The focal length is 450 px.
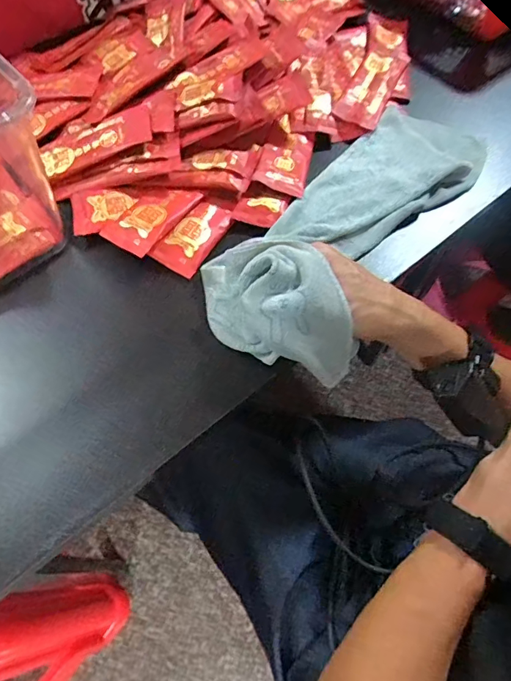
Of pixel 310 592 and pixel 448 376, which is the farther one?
pixel 310 592

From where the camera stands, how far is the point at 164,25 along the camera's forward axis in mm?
484

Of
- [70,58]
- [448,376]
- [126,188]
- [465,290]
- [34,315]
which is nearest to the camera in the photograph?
[448,376]

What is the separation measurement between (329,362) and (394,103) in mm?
327

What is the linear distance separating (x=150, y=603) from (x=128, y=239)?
2.663 feet

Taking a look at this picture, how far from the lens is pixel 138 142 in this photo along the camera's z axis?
0.411m

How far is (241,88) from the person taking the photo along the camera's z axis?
42.0 centimetres

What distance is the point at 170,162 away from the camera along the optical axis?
41.1cm

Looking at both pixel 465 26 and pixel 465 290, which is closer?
pixel 465 26

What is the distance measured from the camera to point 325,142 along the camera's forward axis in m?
0.466

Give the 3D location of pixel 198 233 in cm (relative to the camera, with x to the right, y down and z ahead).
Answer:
(-5.0, -9.5, 40.1)

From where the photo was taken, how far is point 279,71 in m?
0.461

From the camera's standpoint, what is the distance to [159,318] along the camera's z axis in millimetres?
379

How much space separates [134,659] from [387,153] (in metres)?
0.969

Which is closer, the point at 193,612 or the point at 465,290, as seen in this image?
the point at 193,612

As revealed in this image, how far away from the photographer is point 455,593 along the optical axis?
28.5 cm

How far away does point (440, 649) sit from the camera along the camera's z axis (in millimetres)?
273

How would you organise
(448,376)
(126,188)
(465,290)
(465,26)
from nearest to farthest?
(448,376) < (126,188) < (465,26) < (465,290)

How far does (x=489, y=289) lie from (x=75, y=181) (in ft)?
3.308

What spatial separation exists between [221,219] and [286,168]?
85mm

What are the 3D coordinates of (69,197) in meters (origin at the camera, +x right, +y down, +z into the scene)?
(-0.169, -0.130, 0.413)

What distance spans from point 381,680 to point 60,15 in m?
0.716

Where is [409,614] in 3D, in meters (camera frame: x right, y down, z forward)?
(0.097, 0.173, 0.287)
